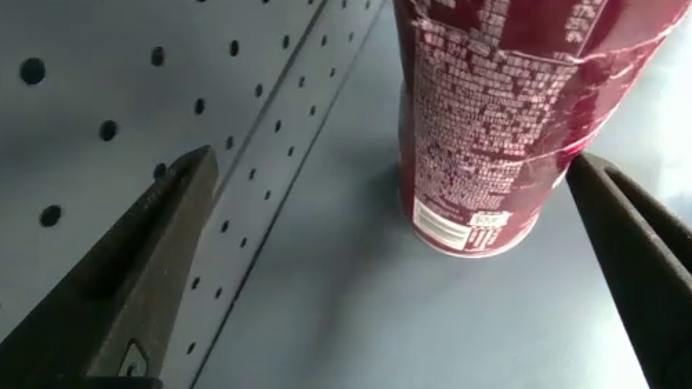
Give me the depth of the surface at (x=455, y=373).
175 millimeters

Identify whichever of the surface at (x=209, y=244) and the surface at (x=33, y=44) lies farther from the camera.
The surface at (x=209, y=244)

Tell me how far into the scene the surface at (x=513, y=371) sits, measured from the camera.
173 millimeters

Determine whether the surface at (x=368, y=360) or the surface at (x=655, y=304) is closer to the camera.
The surface at (x=655, y=304)

I'm wondering how far the surface at (x=368, y=360) is from the surface at (x=455, y=373).
34 millimeters

Please tell me the depth of the surface at (x=275, y=117) as seen from the camera.
184 millimeters

Report the point-to-point distance between the surface at (x=513, y=371) and the surface at (x=33, y=44).
180 millimeters

